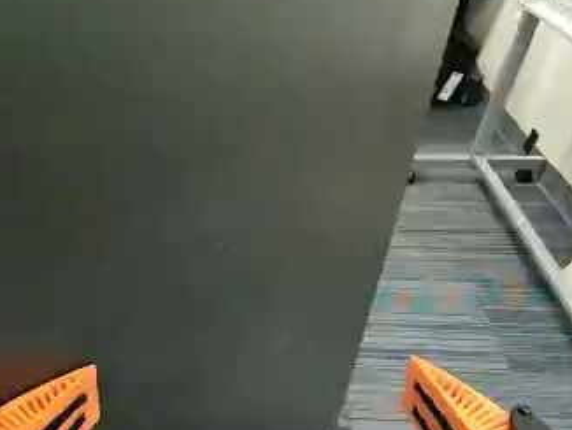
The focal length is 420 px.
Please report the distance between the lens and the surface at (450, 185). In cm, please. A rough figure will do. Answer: 190
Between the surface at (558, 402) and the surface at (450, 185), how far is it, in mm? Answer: 997
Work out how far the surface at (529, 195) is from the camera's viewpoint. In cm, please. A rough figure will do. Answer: 185
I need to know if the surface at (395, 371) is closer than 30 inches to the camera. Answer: no
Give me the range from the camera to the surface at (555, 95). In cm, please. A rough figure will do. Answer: 188
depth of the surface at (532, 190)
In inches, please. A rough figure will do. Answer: 74
